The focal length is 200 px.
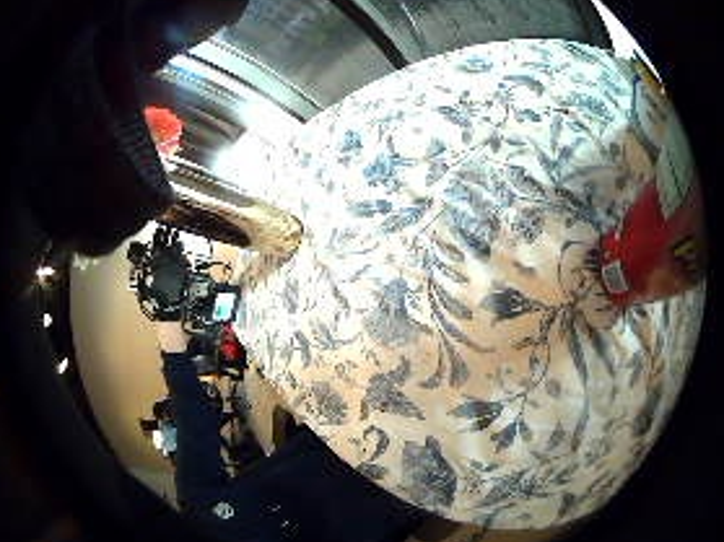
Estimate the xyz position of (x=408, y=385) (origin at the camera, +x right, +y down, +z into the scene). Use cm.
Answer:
(5.2, 12.6, 20.5)

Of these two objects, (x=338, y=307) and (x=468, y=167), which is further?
(x=338, y=307)

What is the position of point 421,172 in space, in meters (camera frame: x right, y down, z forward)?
(0.082, -0.130, 0.243)

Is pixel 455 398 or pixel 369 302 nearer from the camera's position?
pixel 455 398

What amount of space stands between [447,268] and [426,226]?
56 millimetres

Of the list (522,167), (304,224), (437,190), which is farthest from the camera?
(304,224)

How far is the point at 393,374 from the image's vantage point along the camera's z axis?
0.219 m

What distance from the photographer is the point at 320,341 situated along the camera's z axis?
29.9 centimetres

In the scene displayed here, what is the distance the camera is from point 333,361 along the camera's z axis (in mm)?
275

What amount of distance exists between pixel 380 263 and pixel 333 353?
145 millimetres

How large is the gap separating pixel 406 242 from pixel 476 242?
8.2 centimetres

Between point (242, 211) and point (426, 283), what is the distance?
1.019 ft

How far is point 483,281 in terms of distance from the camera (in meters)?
0.181

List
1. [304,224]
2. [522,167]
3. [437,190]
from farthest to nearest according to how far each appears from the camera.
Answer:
[304,224], [437,190], [522,167]

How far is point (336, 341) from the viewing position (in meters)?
0.279

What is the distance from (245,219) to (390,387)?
33.6 cm

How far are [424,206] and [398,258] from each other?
72 mm

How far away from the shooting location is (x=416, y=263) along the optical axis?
0.229m

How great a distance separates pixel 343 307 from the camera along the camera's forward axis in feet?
0.930

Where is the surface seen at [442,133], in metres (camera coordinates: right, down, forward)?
(0.117, -0.187, 0.229)

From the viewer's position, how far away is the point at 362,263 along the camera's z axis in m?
0.278

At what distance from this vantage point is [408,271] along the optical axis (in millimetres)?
233

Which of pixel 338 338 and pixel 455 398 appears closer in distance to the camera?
pixel 455 398
